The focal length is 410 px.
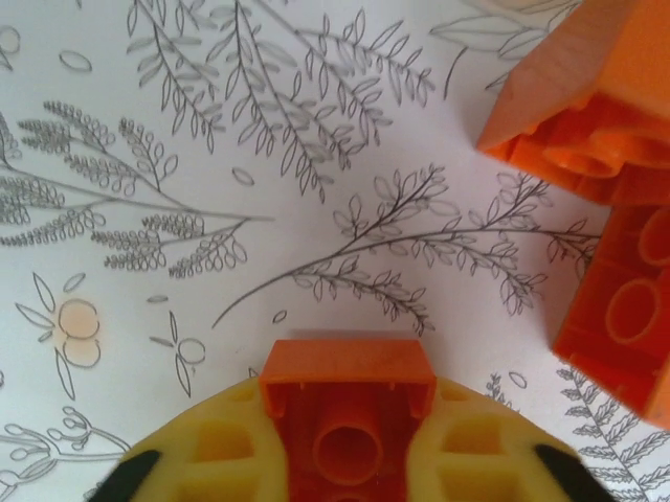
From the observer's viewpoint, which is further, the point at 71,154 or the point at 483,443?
the point at 71,154

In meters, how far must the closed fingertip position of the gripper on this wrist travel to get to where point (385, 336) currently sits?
0.017

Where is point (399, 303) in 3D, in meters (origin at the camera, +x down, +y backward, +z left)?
(0.012, -0.095, -0.014)

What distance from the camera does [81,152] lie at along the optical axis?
3.78 inches

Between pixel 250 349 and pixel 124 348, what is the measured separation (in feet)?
0.105

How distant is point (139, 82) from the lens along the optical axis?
3.69 inches

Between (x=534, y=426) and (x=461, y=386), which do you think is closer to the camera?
(x=534, y=426)

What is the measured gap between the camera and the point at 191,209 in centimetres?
9.6

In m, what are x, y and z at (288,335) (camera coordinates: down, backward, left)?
(0.020, -0.098, 0.012)

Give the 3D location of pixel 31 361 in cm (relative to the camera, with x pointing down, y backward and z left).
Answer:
(2.8, -10.2, 7.8)

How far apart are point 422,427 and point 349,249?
41 millimetres

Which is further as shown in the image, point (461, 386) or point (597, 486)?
point (461, 386)

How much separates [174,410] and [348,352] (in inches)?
1.92

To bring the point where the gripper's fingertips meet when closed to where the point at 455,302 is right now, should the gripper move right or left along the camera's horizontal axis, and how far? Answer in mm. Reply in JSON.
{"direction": "right", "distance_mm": 25}

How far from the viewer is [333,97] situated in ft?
0.301

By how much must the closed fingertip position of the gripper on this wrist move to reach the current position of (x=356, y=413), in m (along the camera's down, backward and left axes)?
(-0.004, 0.017, -0.002)

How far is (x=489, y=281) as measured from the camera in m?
0.094

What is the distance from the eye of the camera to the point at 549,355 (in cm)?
9.5

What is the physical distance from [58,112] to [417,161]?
0.085 m

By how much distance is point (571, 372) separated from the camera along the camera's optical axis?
9.5 cm

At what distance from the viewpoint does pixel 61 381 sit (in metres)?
0.102

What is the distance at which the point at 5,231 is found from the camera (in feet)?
0.325

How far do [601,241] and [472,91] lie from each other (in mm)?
44

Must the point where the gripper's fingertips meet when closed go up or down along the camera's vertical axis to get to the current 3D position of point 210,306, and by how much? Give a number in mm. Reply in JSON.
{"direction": "up", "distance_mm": 21}

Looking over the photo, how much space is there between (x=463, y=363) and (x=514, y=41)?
2.89 inches
